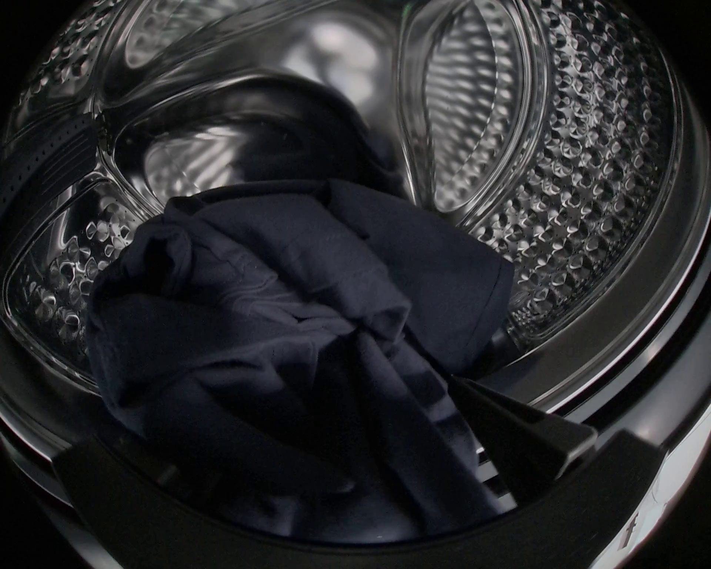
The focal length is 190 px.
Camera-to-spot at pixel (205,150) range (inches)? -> Close to 4.9 inches.
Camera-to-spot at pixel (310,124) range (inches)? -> Close to 4.7 inches.
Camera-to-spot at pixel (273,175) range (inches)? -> Close to 6.0 inches.
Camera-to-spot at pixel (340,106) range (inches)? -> Close to 4.2 inches.
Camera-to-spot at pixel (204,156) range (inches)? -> Close to 5.1 inches.
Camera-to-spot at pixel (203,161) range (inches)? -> Close to 5.2 inches.
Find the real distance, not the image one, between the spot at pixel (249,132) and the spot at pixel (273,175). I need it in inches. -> It comes to 1.7 inches.
